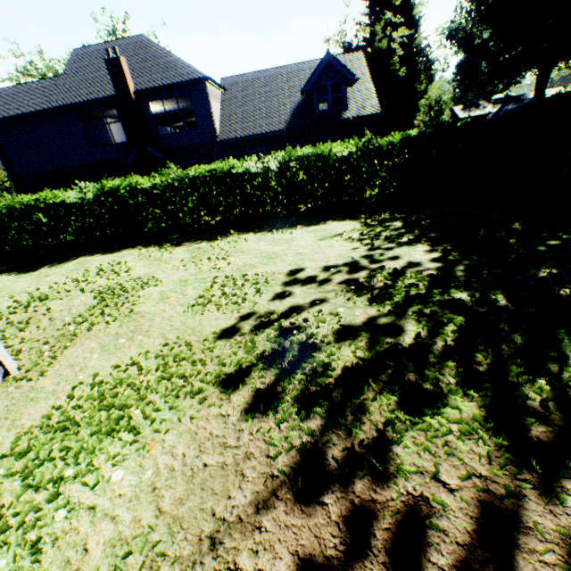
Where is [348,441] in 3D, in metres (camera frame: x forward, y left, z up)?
(2.69, -0.59, -1.47)

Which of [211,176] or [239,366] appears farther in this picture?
[211,176]

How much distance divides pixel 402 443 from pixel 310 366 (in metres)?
1.28

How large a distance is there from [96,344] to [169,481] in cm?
351

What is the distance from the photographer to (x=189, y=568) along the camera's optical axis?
1965 mm

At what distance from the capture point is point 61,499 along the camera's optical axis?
2.65 meters

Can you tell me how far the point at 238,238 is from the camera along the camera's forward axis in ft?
29.9

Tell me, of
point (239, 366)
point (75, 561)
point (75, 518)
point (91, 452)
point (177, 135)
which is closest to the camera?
point (75, 561)

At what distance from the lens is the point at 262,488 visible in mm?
2455

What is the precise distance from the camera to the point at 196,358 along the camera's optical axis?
4.20 m

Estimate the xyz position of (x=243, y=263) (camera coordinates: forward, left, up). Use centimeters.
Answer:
(738, 109, 56)

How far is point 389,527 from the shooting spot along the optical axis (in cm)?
207

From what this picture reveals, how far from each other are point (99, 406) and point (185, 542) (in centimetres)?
220

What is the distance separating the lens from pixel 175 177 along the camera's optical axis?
11.0 metres

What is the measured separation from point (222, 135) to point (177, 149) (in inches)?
128

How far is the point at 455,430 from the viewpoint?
2.58m

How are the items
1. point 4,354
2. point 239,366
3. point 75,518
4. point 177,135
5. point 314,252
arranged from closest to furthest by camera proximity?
1. point 75,518
2. point 239,366
3. point 4,354
4. point 314,252
5. point 177,135

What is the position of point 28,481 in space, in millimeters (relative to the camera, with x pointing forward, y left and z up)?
(2779, 2497, -1906)

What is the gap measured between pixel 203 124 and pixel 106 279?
14.8m

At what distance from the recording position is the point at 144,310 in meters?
6.08

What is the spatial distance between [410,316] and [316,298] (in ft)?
5.31

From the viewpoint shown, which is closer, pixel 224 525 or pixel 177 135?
pixel 224 525
